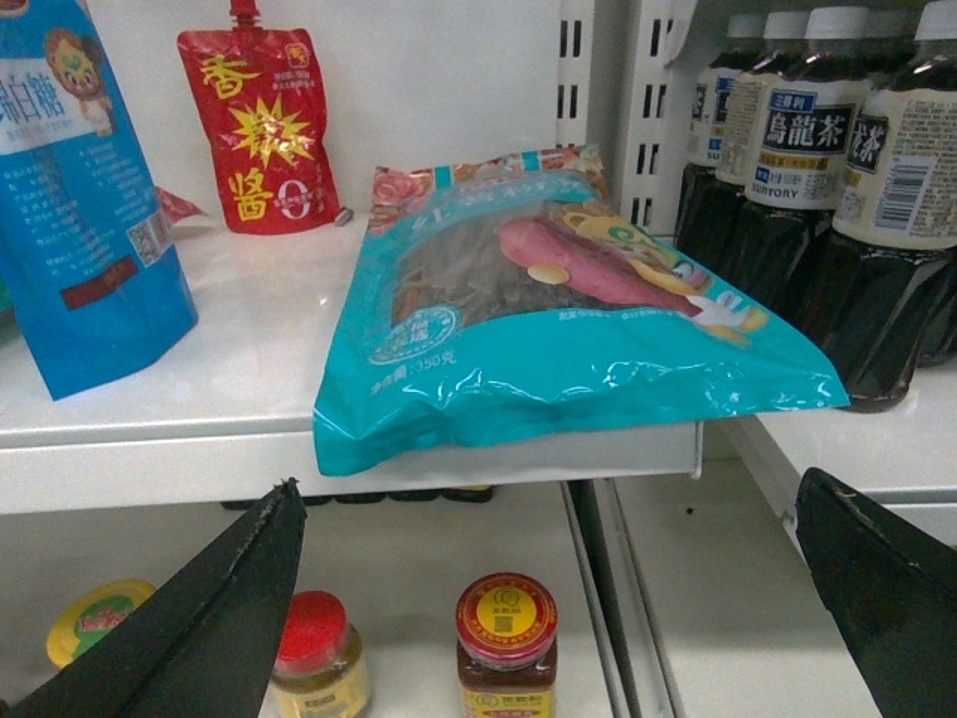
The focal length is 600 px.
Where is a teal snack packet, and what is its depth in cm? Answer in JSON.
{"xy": [554, 331], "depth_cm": 24.4}
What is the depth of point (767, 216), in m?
0.385
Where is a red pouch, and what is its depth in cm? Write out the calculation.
Pixel: (256, 126)
Endpoints: (205, 133), (324, 100)
Size in pixels = sqrt((324 - 205)^2 + (133 - 100)^2) = 123 px
Real size ≈ 9.6 cm
Depth = focal length * real size / size in pixels = 600 * 9.6 / 123 = 46.8 cm
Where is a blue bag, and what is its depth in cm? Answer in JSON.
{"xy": [75, 196], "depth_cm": 26.5}
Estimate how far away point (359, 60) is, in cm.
48.8
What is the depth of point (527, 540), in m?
0.615
